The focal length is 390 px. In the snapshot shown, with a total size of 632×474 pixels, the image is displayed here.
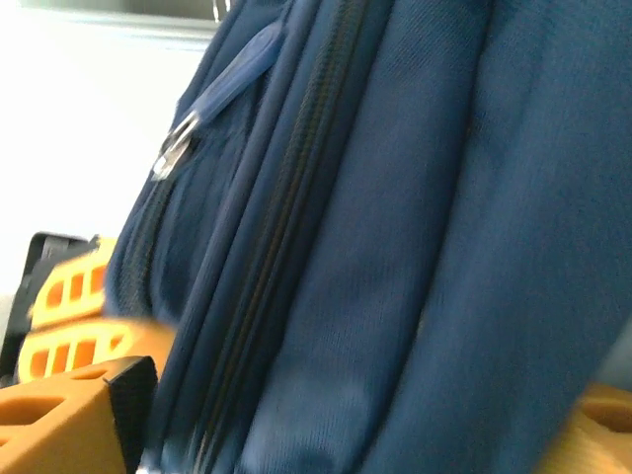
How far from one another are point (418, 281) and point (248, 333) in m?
0.04

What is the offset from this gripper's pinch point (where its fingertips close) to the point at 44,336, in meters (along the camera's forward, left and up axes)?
(0.017, 0.080, 0.007)

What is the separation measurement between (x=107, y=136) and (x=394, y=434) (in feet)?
2.52

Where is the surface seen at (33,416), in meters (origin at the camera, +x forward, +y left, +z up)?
(0.072, 0.053, -0.034)

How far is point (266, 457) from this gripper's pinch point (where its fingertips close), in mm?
24

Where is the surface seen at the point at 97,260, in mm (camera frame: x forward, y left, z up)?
(112, 64, -7)

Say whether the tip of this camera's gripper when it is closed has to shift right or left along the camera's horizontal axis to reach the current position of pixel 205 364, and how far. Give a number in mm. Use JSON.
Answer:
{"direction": "left", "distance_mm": 24}

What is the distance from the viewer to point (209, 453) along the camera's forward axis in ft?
0.27

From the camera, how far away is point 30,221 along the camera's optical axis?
0.64 m

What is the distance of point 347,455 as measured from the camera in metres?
0.07

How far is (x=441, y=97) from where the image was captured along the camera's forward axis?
6.7 cm

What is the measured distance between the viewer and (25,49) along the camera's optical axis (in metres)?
0.66

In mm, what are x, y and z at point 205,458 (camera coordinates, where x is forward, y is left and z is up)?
(81, 24, -47)

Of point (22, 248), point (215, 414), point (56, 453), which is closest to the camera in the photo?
point (56, 453)

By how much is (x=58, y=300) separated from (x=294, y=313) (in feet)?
0.28

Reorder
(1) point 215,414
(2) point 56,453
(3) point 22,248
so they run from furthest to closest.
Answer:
(3) point 22,248, (1) point 215,414, (2) point 56,453

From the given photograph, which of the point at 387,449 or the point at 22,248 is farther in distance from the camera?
the point at 22,248

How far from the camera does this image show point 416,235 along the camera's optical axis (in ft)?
0.22

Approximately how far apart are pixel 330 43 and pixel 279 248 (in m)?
0.04

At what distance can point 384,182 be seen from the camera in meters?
0.07

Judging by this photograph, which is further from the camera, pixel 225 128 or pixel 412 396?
pixel 225 128

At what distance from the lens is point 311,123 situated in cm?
7.2

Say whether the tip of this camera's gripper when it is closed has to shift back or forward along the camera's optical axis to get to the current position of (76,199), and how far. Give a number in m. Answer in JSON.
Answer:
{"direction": "forward", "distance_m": 0.570}

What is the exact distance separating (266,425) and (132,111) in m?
0.76

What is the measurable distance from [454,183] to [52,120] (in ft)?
2.59

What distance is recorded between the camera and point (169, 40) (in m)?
0.73
